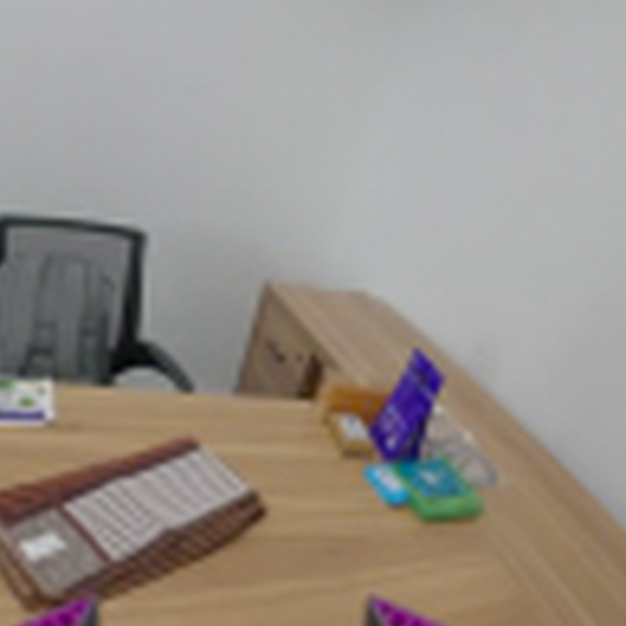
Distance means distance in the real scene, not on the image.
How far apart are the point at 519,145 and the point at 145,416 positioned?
129.7 cm

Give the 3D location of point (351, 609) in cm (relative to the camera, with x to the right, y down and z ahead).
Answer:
(5.7, 36.5, 63.5)

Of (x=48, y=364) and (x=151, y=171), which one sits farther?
(x=151, y=171)

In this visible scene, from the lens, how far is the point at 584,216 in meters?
1.347

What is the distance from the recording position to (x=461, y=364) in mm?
1680

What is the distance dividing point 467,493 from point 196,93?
1.556 metres

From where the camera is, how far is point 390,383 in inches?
53.16

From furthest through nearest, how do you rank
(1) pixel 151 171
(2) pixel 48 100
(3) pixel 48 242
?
(1) pixel 151 171, (2) pixel 48 100, (3) pixel 48 242

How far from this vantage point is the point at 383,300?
2.048 metres

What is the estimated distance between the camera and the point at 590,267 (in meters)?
1.318

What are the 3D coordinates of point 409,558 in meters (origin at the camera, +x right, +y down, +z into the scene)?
(0.150, 0.352, 0.765)

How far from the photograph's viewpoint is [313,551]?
0.718 meters

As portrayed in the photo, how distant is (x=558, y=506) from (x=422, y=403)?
0.404 m

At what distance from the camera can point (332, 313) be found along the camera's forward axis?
5.665ft

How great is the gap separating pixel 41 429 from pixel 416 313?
1.362 m

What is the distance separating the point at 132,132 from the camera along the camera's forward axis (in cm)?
179.4

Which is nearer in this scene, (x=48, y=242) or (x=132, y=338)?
(x=48, y=242)
